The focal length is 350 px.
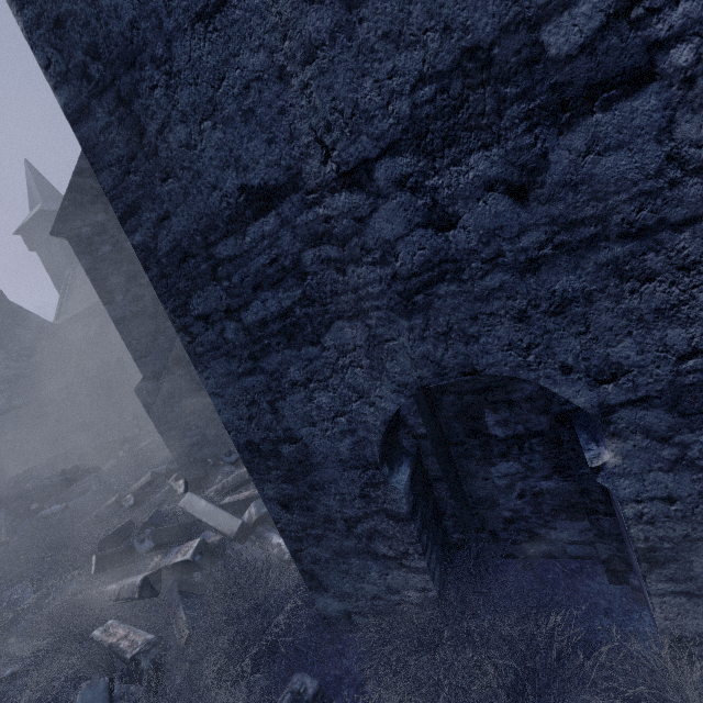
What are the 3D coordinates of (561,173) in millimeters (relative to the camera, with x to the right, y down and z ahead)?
(819, -695, 1369)

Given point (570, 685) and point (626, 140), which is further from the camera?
point (570, 685)

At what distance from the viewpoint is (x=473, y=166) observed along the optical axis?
1467 mm

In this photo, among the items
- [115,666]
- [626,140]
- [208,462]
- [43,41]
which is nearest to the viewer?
[626,140]

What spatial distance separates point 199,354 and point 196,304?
35 cm

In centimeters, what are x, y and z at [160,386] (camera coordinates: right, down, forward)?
(-305, 55, 563)

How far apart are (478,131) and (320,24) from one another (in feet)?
2.69

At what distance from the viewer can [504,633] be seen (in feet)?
7.14

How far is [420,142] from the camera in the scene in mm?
1508

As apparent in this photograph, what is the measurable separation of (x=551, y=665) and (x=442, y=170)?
265 centimetres

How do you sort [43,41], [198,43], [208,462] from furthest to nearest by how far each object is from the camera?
1. [208,462]
2. [43,41]
3. [198,43]

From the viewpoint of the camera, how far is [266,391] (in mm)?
2305

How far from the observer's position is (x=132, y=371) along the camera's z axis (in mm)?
24625

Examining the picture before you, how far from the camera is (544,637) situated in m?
2.20

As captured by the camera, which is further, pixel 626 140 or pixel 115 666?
pixel 115 666

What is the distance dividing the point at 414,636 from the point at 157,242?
10.1ft

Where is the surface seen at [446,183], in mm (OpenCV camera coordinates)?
(412, -727, 1525)

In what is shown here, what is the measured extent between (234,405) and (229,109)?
1.75m

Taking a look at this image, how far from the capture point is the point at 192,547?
3742mm

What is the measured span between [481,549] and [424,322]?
2374 mm

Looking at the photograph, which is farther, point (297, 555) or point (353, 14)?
point (297, 555)

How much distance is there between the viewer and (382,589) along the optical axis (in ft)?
8.32

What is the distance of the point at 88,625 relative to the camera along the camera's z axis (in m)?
3.71
